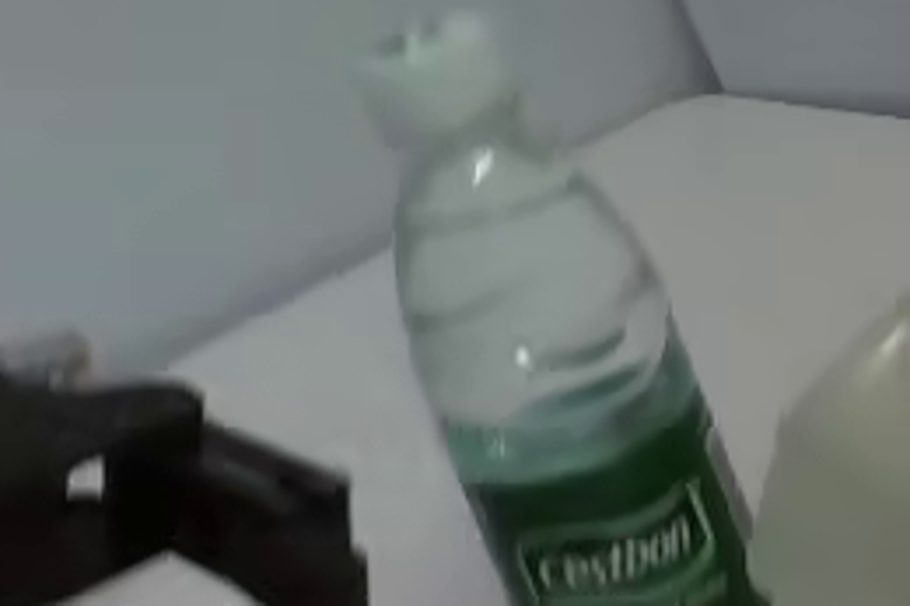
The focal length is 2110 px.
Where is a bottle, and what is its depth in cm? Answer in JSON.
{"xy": [572, 457], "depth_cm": 45.6}
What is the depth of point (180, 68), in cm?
89.2
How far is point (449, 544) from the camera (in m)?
0.632
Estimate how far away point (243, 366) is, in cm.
85.5
